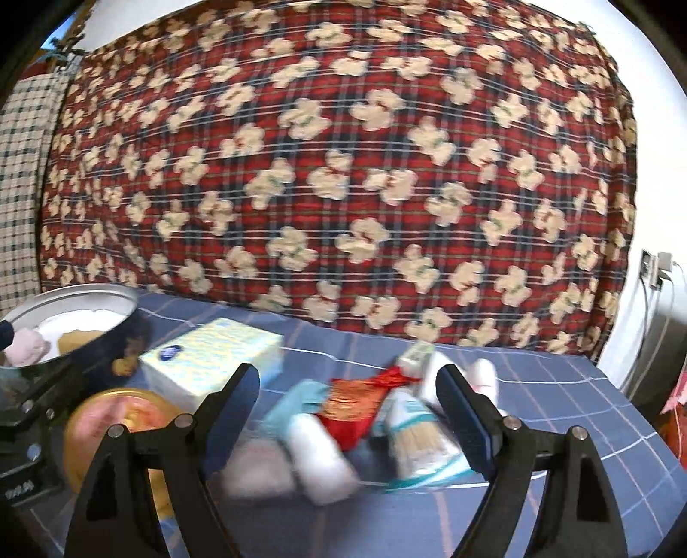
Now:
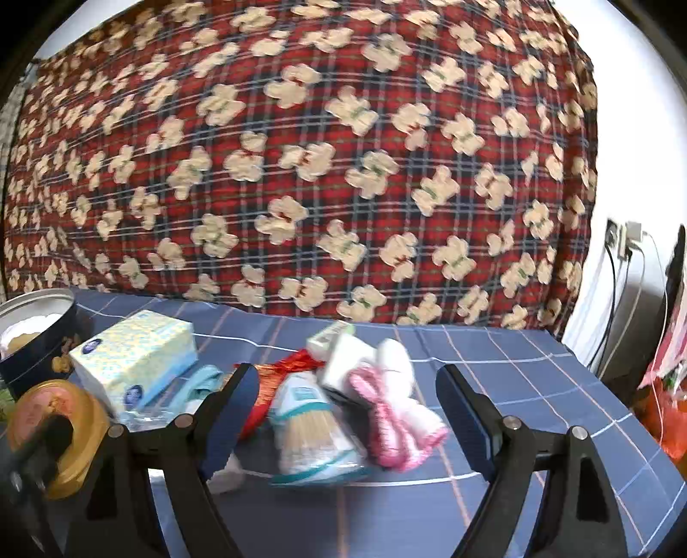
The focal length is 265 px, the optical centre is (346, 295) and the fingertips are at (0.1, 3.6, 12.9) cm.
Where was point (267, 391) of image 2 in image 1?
[371, 405]
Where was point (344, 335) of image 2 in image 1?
[436, 355]
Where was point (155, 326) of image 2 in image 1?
[243, 336]
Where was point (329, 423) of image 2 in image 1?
[438, 433]
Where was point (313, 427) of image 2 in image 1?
[425, 436]
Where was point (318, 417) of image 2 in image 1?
[428, 428]
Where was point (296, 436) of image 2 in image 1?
[410, 445]
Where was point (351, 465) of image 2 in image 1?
[461, 467]
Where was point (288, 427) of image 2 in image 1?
[401, 437]
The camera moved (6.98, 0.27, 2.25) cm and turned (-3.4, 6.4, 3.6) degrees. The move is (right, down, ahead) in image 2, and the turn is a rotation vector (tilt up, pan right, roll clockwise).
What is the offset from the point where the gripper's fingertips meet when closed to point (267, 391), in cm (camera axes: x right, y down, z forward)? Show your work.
Same point in image 1: (371, 405)
Lens distortion: too large to triangulate
Depth by eye ≈ 20.8 cm
Right of the camera ≈ -6.8 cm
Down from the camera ≈ 8.2 cm
From the fingertips = (right, down, depth) - fingertips = (-6.8, 8.2, 20.8) - (0.1, 3.6, 12.9) = (-6.9, 4.6, 7.9) cm
Between the fingers? no
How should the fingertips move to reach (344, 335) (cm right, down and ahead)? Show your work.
Same point in image 1: (436, 355)
Lens distortion: too large to triangulate
Depth by eye ≈ 25.2 cm
Right of the camera = (x - centre x) × depth / focal length = (344 - 346) × 25.2 / 265 = -0.2 cm
Down from the camera = (y - centre y) × depth / focal length = (335 - 295) × 25.2 / 265 = 3.8 cm
From the fingertips = (right, down, depth) - fingertips = (-0.2, 3.8, 25.2) - (0.1, 3.6, 12.9) = (-0.3, 0.2, 12.3) cm
Between the fingers? no
